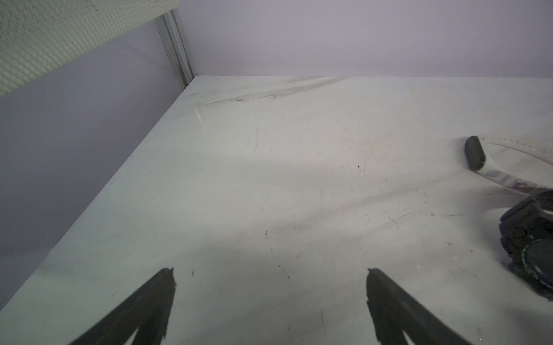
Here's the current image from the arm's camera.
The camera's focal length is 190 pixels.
Calculate the end-effector-frame translation, excluding approach, that aligns the gripper with the watch seen at x=482, y=164.

Shift it 22.0 cm right and 0.2 cm up.

How far in front of the end effector tip, along its axis, is the watch seen at x=482, y=164?

12.0 cm.

